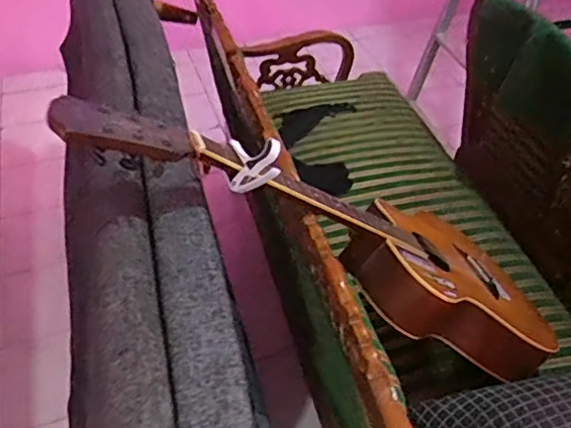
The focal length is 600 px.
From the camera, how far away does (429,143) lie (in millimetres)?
1748

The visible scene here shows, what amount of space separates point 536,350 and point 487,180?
872mm

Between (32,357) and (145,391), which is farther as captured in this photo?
(32,357)

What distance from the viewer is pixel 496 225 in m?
1.51

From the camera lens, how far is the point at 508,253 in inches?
55.79

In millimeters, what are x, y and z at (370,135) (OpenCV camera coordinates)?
(252, -232, 1757)

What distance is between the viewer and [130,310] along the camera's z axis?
24.67 inches

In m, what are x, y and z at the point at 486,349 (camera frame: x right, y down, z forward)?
(0.352, 0.238, 1.024)

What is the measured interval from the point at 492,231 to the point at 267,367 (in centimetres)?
121.2

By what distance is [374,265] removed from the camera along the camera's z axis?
97.4 centimetres

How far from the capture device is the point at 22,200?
2.37m

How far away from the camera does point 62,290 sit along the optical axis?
1.92 metres

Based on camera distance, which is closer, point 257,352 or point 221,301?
point 221,301

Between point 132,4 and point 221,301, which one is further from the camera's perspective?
point 132,4

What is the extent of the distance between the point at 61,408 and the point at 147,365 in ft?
3.82

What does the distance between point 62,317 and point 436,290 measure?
1.27 m

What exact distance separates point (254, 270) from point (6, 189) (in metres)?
1.02

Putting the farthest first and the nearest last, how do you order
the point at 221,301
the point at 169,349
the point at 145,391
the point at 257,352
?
the point at 257,352, the point at 221,301, the point at 169,349, the point at 145,391

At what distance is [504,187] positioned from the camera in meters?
1.72

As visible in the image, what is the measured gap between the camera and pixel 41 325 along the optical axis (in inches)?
72.08

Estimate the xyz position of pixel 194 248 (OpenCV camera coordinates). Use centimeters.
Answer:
(-10.8, 4.2, 71.9)

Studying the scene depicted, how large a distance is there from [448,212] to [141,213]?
967mm

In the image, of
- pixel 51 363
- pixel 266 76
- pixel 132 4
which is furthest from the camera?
pixel 266 76
